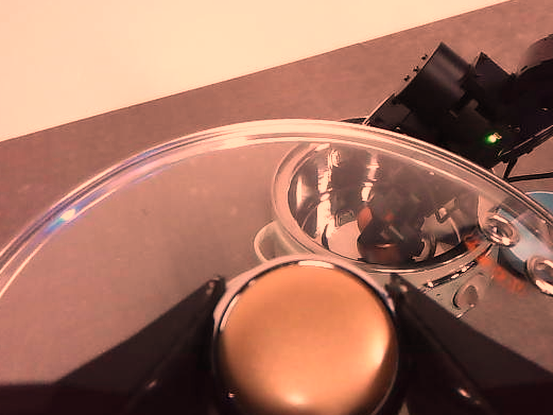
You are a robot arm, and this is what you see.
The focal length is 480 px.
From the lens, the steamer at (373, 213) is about 20.8 centimetres away.
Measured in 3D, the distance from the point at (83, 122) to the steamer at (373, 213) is 79.8 centimetres.
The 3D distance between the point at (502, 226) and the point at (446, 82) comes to 20.0 centimetres.
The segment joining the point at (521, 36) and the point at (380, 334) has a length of 102.0 centimetres.
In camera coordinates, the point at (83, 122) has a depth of 88.8 centimetres.
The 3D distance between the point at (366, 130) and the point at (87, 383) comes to 15.0 centimetres.
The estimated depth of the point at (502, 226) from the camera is 19.5 centimetres.
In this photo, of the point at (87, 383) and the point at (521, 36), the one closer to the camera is the point at (87, 383).
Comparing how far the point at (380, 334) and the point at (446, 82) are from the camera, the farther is the point at (446, 82).
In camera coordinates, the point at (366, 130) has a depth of 19.9 centimetres.
